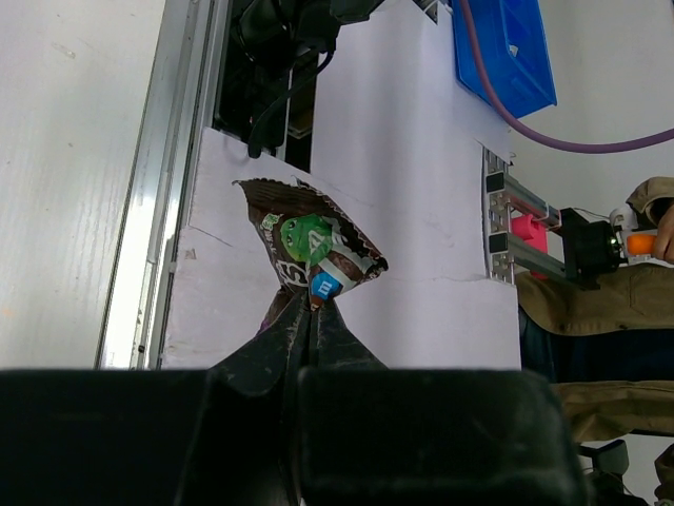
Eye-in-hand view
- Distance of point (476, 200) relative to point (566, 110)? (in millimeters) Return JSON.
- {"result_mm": 1668}
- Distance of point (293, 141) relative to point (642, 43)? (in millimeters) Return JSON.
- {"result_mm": 2130}
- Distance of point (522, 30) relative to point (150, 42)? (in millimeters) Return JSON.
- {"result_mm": 709}
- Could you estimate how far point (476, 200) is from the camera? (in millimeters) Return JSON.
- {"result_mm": 669}
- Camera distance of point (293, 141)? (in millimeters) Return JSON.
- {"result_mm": 424}
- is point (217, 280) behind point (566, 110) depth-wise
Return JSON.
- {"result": false}
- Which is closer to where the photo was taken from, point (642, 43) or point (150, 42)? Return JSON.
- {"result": "point (150, 42)"}
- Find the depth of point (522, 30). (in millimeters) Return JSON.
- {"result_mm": 760}
